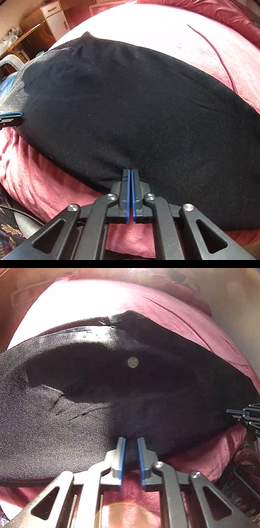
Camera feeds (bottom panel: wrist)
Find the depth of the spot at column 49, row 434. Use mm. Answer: 112 mm
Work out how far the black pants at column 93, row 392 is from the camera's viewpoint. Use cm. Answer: 14.2 cm
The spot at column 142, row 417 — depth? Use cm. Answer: 14.5 cm
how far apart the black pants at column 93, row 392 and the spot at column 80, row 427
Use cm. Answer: 4.4 cm
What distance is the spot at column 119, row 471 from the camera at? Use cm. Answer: 7.1 cm
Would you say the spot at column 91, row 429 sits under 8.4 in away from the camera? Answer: yes
